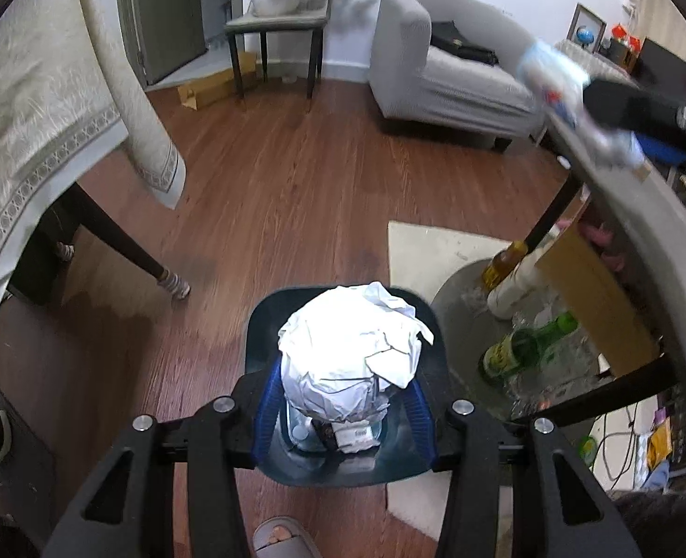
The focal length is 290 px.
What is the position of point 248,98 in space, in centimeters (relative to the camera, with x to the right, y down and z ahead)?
(-46.0, -88.2, 114.7)

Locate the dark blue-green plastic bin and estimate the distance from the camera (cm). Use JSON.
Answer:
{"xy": [259, 342], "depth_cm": 33.5}

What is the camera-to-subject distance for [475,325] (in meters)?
0.489

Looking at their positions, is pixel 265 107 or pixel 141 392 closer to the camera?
pixel 141 392

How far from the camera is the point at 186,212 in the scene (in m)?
0.742

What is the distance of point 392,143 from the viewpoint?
99.3cm

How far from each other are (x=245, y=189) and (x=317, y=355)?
0.819 metres

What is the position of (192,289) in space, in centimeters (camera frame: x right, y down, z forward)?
(-36.2, 2.6, 62.3)

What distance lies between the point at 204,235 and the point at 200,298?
0.193 meters

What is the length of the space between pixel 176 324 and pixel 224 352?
0.142m

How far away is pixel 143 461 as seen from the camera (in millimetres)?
47

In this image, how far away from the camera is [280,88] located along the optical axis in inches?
47.99

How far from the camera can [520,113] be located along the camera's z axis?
82.8cm

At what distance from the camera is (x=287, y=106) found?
1.107m

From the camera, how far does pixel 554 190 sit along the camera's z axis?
100.5cm

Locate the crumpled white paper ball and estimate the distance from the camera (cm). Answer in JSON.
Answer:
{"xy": [350, 356], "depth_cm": 9.3}

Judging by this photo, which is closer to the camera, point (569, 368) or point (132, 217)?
point (569, 368)

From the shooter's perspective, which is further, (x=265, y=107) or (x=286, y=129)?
(x=265, y=107)

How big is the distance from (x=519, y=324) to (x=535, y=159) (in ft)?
3.710
